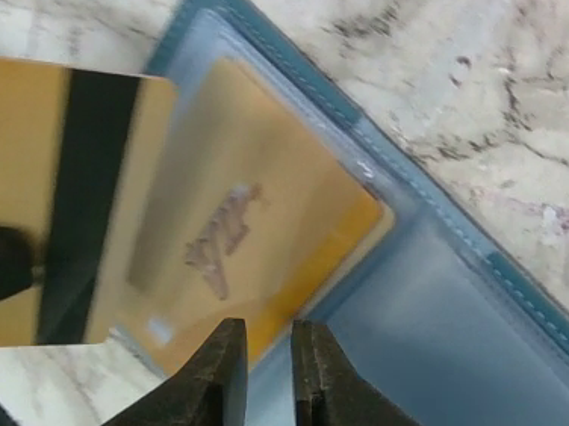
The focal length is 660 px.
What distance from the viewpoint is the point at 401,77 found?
0.147 metres

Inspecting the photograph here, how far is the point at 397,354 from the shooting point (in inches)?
6.02

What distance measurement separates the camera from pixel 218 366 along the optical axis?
0.357ft

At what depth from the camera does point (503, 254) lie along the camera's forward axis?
0.455ft

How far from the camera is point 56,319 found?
0.154 meters

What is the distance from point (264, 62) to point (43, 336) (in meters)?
0.084

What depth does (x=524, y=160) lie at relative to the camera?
0.135 metres

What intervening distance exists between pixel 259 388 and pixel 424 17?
0.341ft

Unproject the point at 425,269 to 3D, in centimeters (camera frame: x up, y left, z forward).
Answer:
(-1.3, -3.2, 14.6)

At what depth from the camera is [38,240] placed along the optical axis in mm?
134

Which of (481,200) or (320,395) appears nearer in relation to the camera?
(320,395)

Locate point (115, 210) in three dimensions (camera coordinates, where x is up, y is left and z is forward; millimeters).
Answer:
(0, 34, 133)

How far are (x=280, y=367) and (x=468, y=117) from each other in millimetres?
80

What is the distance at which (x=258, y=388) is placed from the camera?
178 millimetres

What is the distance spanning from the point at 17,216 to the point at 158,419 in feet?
0.199

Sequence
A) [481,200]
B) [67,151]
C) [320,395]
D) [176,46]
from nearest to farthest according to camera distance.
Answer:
[320,395], [67,151], [481,200], [176,46]

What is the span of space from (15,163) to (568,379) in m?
0.117

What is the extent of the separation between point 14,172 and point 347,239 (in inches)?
2.81

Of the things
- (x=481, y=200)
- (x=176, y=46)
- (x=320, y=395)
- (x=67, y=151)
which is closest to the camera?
(x=320, y=395)

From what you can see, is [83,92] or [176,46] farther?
[176,46]

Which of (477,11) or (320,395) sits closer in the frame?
(320,395)

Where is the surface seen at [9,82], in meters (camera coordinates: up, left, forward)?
(0.021, 0.044, 0.107)

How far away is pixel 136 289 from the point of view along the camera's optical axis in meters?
0.186
